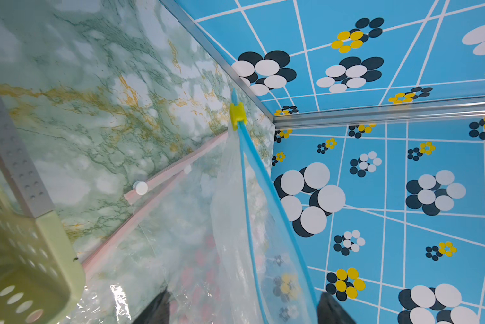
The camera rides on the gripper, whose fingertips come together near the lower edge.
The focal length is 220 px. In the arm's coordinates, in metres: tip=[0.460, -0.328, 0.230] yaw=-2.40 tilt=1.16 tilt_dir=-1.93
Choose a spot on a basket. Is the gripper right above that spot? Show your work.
Basket: pixel (48, 254)
Going straight down, the gripper lands at: (79, 255)
Gap right in the picture ≈ -0.014 m
Gap up in the picture ≈ 0.004 m
Picture right, in the arm's axes = (cos(yaw), sin(yaw)) = (cos(-2.40), sin(-2.40)) = (-0.737, -0.675)
Picture up, in the arm's axes = (-sin(yaw), cos(yaw)) = (0.675, -0.737)
Move = gap right × picture right + gap up × picture up = -0.014 × (-0.737, -0.675) + 0.004 × (0.675, -0.737) = (0.013, 0.007) m
Target = tip + move = (0.460, -0.328) + (0.013, 0.007) = (0.473, -0.321) m
Length of the move = √(0.013² + 0.007²) = 0.015 m
Lined up (within 0.02 m)? 0.015 < 0.02, so yes
